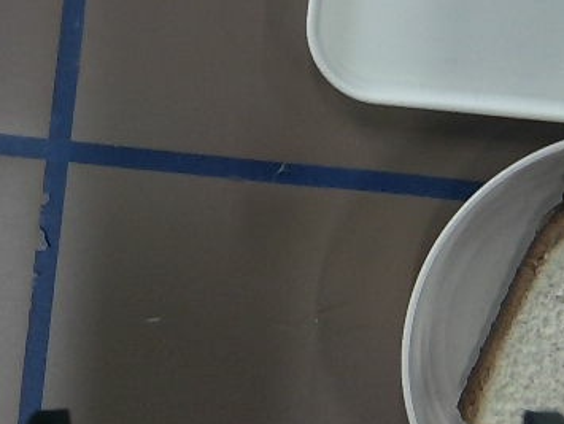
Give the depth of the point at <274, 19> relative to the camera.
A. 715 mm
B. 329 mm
B
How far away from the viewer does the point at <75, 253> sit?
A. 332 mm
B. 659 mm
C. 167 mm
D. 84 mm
A
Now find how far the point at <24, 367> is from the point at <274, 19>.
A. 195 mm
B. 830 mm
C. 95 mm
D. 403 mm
A
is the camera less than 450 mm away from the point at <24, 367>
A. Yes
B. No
A
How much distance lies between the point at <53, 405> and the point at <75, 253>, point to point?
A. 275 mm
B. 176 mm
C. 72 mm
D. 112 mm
C
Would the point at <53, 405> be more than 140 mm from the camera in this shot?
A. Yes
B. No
A
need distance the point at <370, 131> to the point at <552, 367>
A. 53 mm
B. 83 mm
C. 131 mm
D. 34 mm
C
